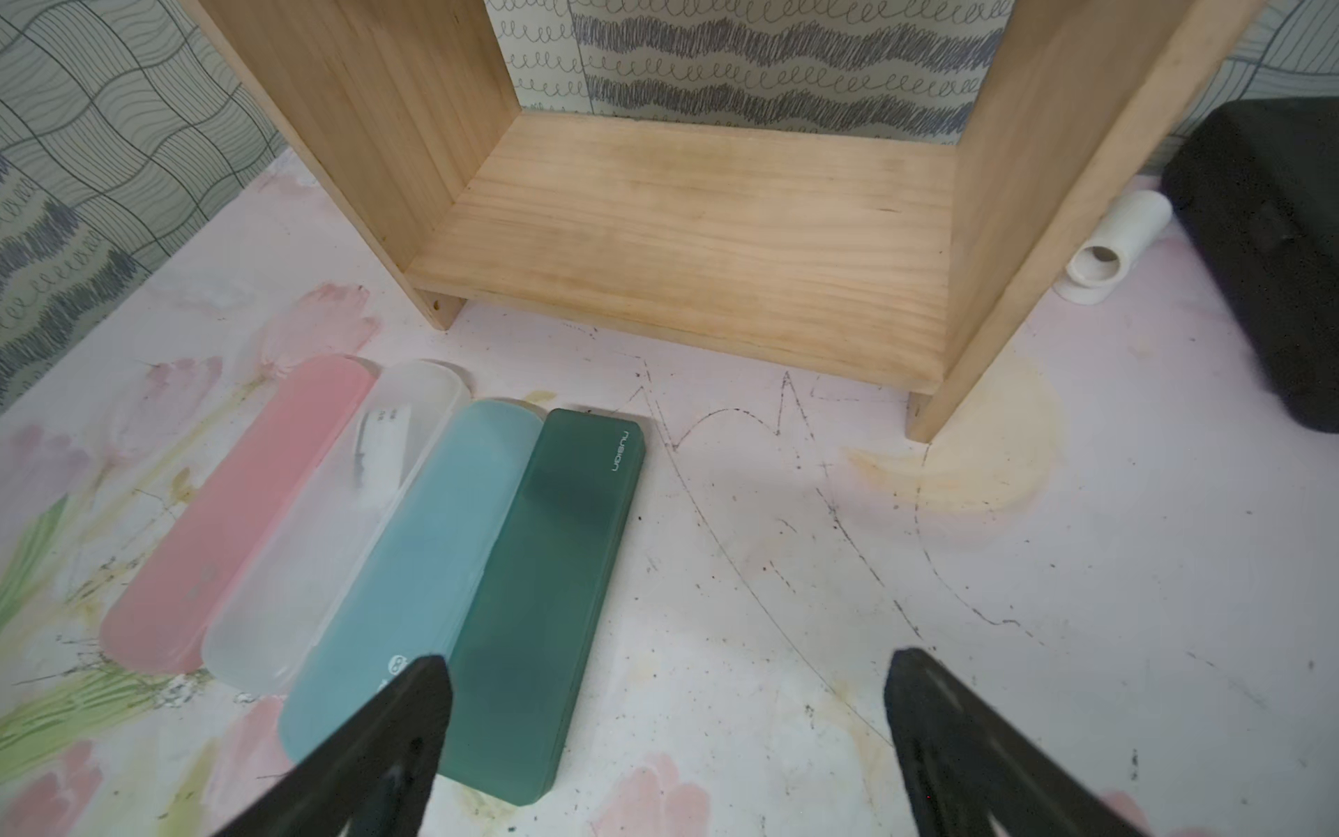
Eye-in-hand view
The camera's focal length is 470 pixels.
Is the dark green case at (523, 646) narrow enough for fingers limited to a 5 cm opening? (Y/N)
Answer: N.
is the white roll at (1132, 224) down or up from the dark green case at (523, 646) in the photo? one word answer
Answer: Up.
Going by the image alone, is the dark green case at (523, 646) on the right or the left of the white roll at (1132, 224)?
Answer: Left.
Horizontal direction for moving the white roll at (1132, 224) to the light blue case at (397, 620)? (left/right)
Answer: Left.
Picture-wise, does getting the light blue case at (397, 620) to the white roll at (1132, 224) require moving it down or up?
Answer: Up.
